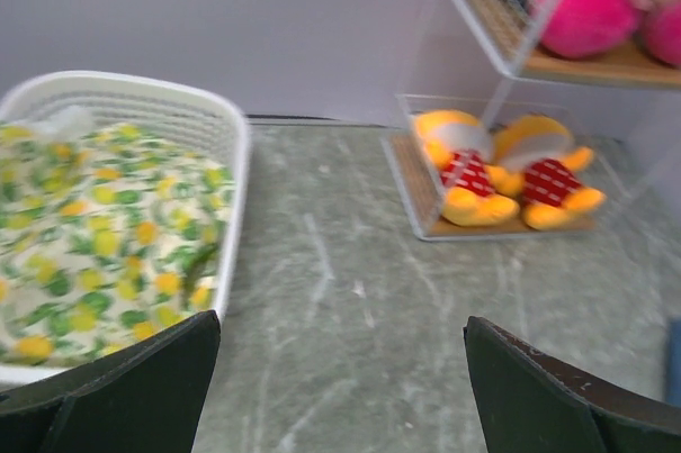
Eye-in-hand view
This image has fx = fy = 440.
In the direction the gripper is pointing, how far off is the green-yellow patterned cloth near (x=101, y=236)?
Roughly 179mm.
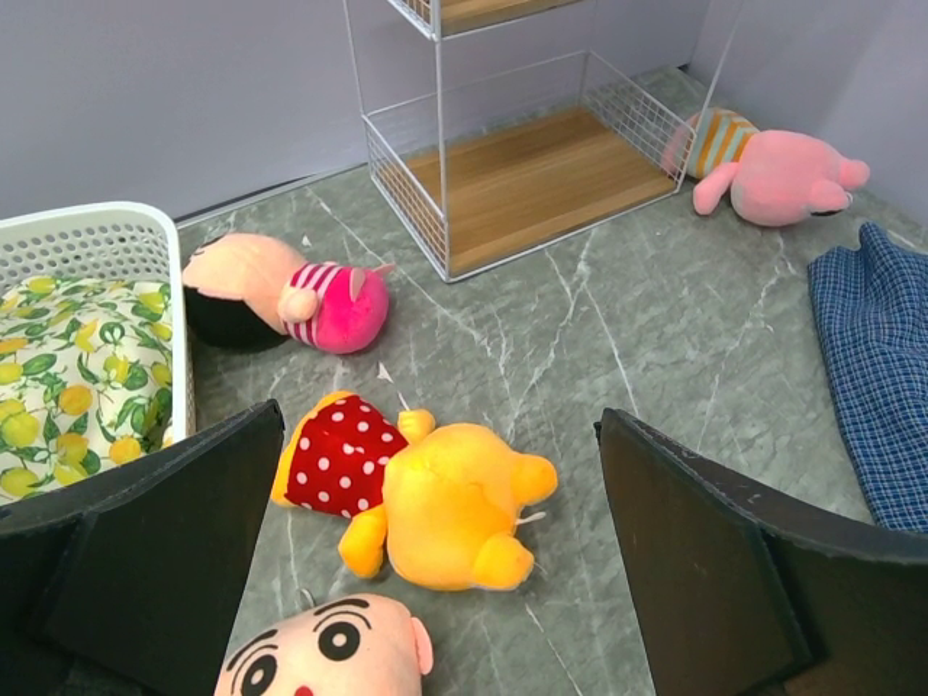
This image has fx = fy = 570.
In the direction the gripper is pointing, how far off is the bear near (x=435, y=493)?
Roughly 76mm.
